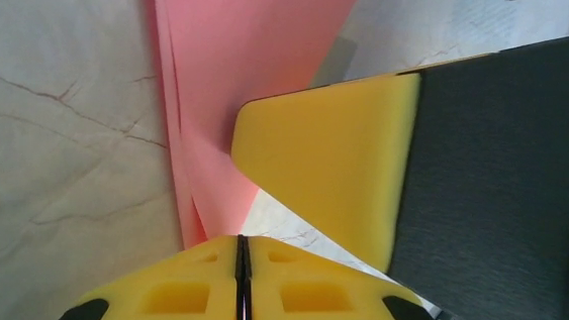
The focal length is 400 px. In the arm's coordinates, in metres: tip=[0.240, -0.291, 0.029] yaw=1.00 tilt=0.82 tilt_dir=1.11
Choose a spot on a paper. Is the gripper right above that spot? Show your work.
Paper: at (256, 14)
Going straight down, the gripper lands at: (209, 234)
Error right in the image ~ 0.015 m
Error up in the image ~ 0.054 m
Image right, in the arm's axes = (cos(yaw), sin(yaw)) = (cos(1.00), sin(1.00)) = (0.540, 0.841)
Image up, in the arm's axes = (-sin(yaw), cos(yaw)) = (-0.841, 0.540)
Move = error right * image right + error up * image up = 0.015 * (0.540, 0.841) + 0.054 * (-0.841, 0.540) = (-0.037, 0.042) m
Target = tip + move = (0.240, -0.291) + (-0.037, 0.042) = (0.203, -0.249) m
Distance to move = sqrt((-0.037)**2 + 0.042**2) = 0.056 m
Lined up (within 0.02 m)? 0.056 >= 0.02, so no
